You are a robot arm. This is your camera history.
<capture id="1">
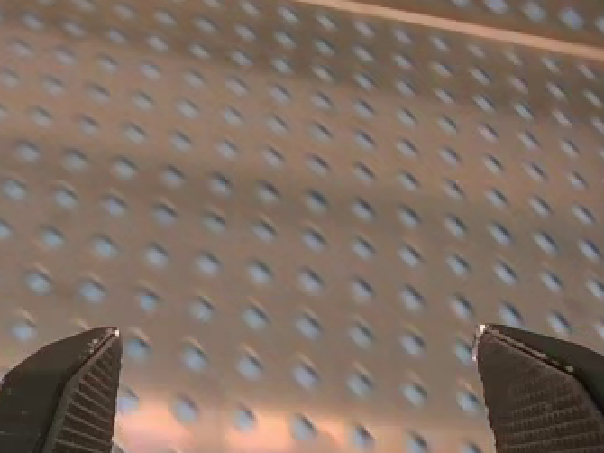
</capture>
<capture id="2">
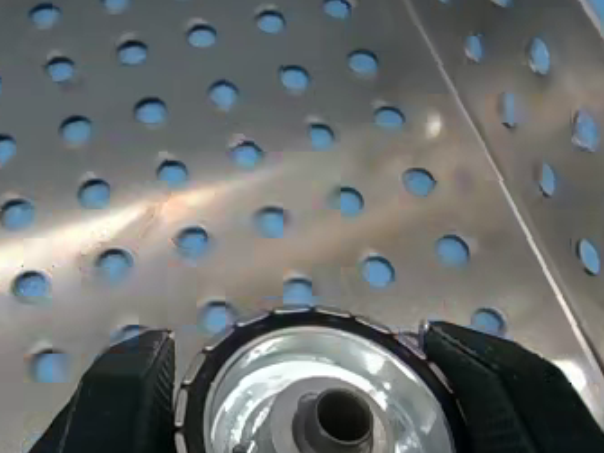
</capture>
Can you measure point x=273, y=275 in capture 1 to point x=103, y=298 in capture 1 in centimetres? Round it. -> Around 5 centimetres, point to point.
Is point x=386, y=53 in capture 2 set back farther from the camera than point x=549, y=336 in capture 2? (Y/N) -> Y.
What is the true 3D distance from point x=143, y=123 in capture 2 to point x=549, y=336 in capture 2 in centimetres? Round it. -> Around 10 centimetres.
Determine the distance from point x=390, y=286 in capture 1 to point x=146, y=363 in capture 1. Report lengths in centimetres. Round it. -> Somewhere around 8 centimetres.
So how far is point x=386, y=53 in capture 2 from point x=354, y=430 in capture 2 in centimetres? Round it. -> About 11 centimetres.
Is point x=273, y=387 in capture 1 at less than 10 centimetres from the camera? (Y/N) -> N.
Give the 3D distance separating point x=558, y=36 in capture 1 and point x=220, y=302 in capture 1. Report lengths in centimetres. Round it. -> I'd say 20 centimetres.
